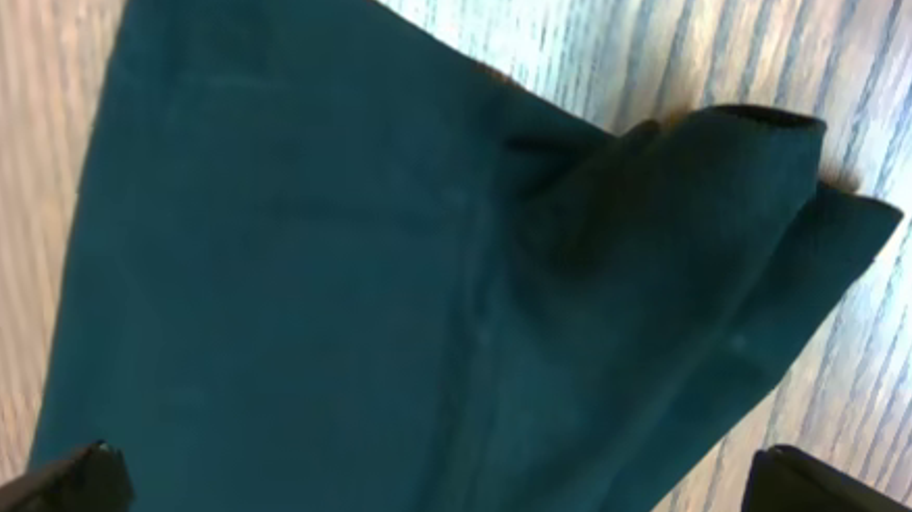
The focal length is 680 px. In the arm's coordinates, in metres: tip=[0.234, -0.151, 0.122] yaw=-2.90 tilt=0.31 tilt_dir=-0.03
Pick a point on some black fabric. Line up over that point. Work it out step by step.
Black fabric: pixel (438, 306)
Spot straight below the gripper: (559, 209)
Gap right in the picture: about -0.040 m
Gap up in the picture: about -0.040 m
Picture right, in the arm's axes = (cos(yaw), sin(yaw)) = (cos(-2.90), sin(-2.90)) = (-0.971, -0.239)
Picture up, in the arm's axes = (-sin(yaw), cos(yaw)) = (0.239, -0.971)
Move = gap right * picture right + gap up * picture up = -0.040 * (-0.971, -0.239) + (-0.040) * (0.239, -0.971) = (0.029, 0.048) m
Target = tip + move = (0.234, -0.151) + (0.029, 0.048) = (0.263, -0.103) m
Length of the move = sqrt(0.029^2 + 0.048^2) = 0.056 m
Lined up before moving (within 0.02 m)? 0.056 >= 0.02, so no
